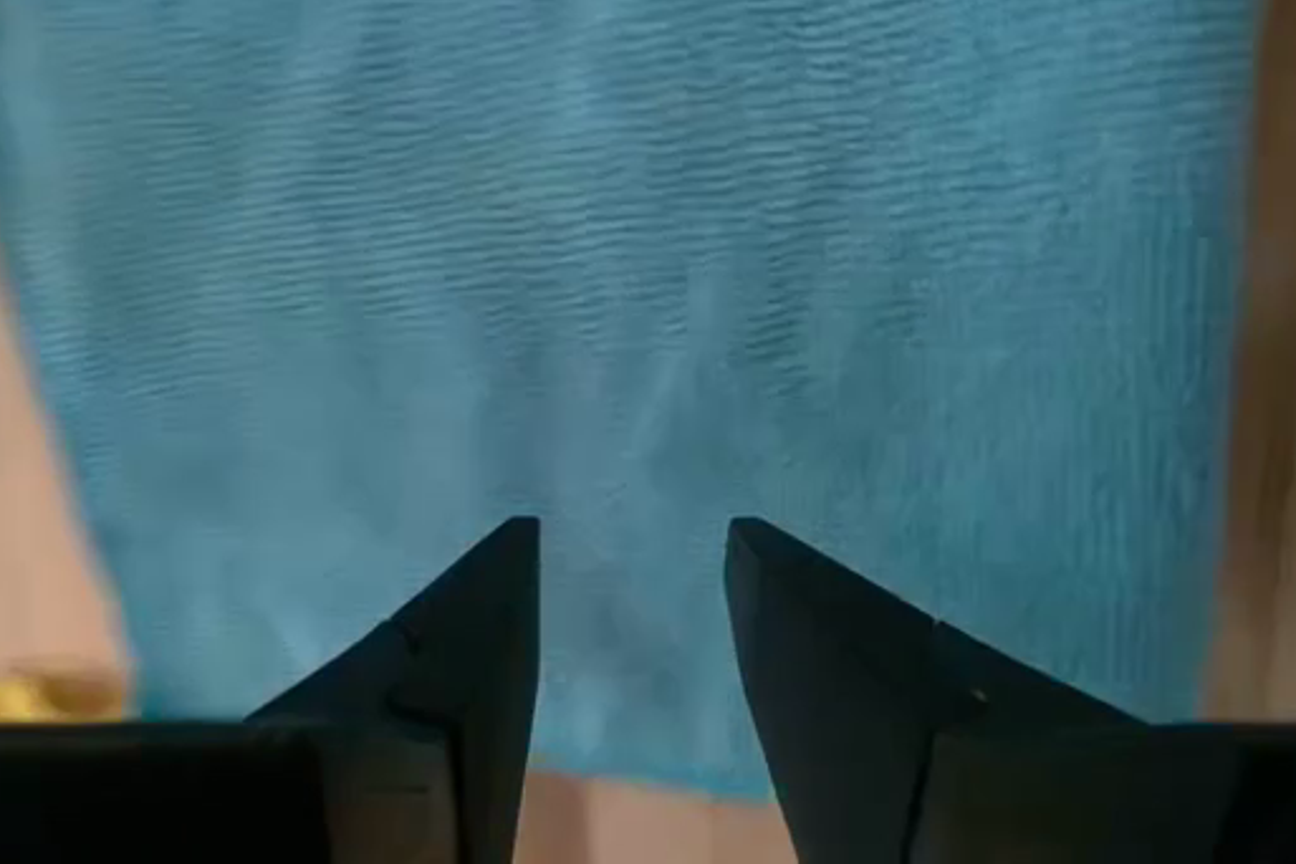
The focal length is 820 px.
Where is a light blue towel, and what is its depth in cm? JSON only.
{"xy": [635, 246], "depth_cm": 12.2}
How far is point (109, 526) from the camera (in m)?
0.181
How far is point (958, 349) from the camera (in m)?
0.109
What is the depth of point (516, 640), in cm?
7.9
